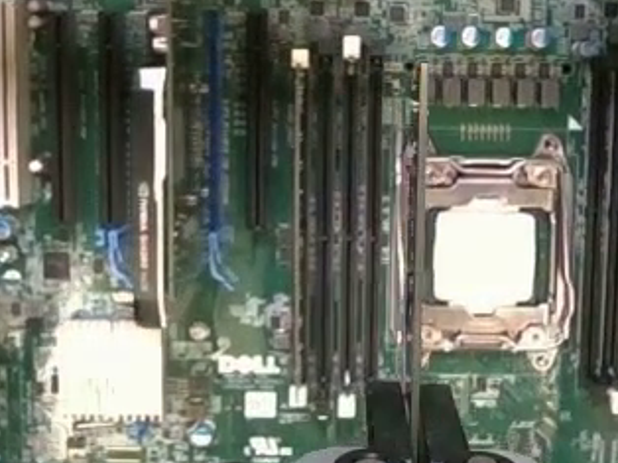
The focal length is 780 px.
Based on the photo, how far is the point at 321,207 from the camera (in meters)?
0.327

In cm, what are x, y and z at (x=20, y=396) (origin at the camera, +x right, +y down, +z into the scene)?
(-12.5, 7.1, 35.0)

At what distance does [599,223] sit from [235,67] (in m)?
0.167

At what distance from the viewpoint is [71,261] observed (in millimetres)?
340

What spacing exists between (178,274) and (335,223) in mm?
81

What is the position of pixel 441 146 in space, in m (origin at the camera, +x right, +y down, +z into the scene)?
(0.056, -0.036, 0.324)

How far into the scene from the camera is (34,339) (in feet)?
1.135

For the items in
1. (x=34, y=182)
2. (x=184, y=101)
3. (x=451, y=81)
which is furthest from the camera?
(x=34, y=182)

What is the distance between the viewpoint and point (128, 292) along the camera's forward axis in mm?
340

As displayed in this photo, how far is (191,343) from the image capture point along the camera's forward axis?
0.344 metres

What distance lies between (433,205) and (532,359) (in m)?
0.081

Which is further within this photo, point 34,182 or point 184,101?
point 34,182

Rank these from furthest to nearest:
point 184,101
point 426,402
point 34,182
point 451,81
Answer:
point 34,182
point 451,81
point 184,101
point 426,402

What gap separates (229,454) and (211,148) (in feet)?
0.444

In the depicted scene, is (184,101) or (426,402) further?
(184,101)

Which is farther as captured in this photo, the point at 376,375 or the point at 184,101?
the point at 376,375

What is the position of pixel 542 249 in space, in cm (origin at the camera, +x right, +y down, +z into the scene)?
(9.9, 0.7, 32.7)

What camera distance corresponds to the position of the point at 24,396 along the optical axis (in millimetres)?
350

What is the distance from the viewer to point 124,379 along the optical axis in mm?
334

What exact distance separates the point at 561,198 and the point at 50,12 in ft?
0.741

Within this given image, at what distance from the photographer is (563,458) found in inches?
13.54

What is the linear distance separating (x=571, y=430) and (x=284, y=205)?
6.29 inches

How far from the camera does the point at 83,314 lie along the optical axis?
1.124 ft
